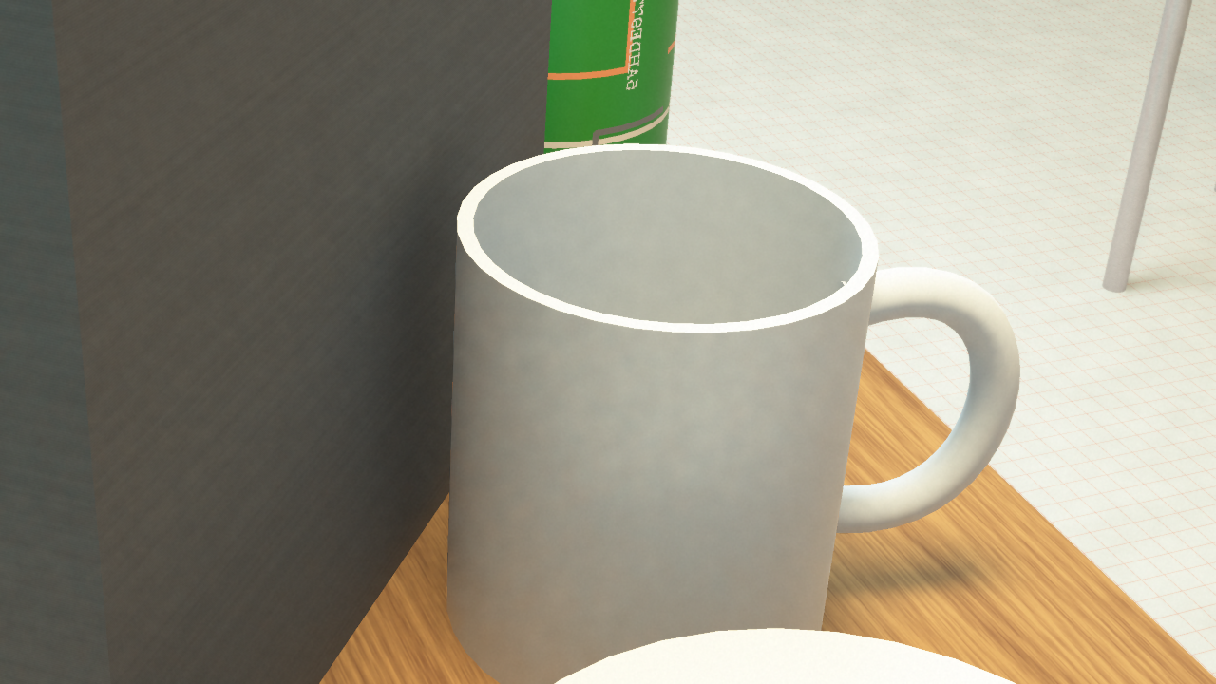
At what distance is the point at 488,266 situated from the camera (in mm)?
324

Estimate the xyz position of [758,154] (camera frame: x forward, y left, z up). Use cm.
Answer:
(250.2, -20.5, 25.5)

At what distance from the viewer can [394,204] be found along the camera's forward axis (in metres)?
0.343

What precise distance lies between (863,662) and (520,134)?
16.4 centimetres

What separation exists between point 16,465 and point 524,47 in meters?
0.182

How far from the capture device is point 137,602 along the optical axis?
0.271 metres

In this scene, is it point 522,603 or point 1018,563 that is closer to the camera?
point 522,603

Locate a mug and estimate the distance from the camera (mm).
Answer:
(674, 425), 317 mm

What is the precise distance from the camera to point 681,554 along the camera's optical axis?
0.331 m

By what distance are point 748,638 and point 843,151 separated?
2271mm

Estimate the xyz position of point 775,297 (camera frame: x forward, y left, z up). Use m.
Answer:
(0.378, -0.034, 0.009)

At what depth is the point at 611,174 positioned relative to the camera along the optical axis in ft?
1.228

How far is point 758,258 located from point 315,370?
102mm

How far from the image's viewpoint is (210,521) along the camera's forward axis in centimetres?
29.1

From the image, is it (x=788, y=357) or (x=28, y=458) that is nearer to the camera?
(x=28, y=458)

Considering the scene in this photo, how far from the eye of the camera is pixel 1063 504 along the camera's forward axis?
5.915 ft

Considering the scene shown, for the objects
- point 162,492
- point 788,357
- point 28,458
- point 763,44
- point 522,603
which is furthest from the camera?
point 763,44

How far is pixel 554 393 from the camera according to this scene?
32.0 cm
